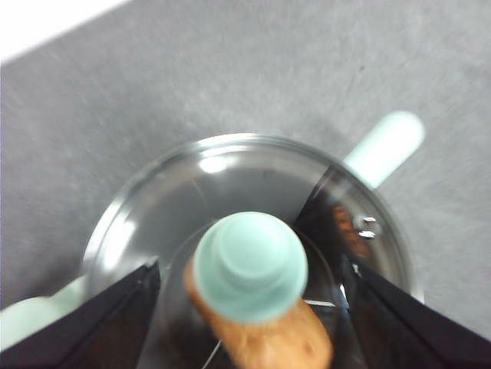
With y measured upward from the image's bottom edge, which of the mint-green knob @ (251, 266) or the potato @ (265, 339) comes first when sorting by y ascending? The potato
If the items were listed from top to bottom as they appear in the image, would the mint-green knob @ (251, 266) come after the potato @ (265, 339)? No
